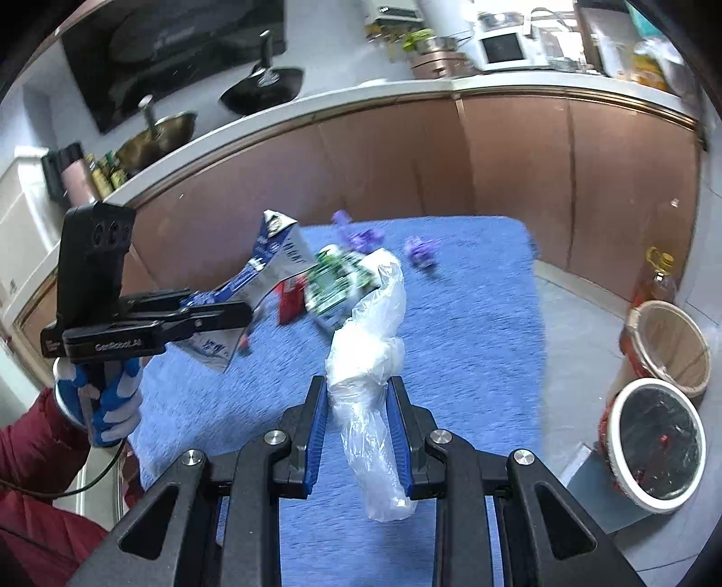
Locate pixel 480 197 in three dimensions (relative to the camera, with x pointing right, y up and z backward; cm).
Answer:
(52.3, 49.1, -101.5)

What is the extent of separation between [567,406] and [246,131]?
110.5 cm

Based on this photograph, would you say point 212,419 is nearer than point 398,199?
Yes

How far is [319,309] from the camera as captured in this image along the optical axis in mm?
320

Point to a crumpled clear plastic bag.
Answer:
(370,352)

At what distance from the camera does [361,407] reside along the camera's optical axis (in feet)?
0.33

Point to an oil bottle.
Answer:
(654,280)

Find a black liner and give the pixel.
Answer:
[654,443]

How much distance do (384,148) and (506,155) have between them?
1.529 ft

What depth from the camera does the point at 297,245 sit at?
0.19 metres

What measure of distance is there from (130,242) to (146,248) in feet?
1.62

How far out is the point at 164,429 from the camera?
0.951 ft

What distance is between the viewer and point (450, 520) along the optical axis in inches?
1.72

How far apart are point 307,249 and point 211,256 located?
0.58 m

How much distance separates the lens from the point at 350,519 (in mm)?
171

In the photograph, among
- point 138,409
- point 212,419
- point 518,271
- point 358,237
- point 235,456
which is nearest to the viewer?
point 235,456

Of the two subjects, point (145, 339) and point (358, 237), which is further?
point (358, 237)

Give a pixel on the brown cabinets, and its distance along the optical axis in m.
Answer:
(497, 158), 0.827 m

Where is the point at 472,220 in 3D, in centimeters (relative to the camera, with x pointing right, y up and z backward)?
(22.2, 17.9, -47.9)

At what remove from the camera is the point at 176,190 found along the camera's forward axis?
1.716ft

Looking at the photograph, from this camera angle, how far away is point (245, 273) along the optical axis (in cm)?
18.6
